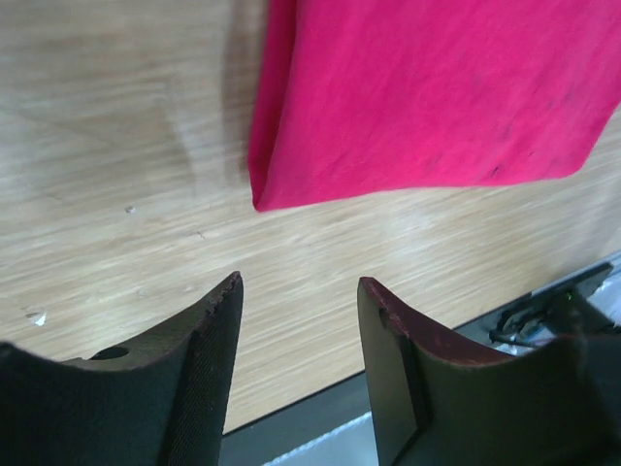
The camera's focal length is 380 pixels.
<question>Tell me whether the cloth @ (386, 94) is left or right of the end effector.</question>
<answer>Right.</answer>
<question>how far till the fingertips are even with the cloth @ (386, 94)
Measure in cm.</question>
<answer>6.6 centimeters.</answer>
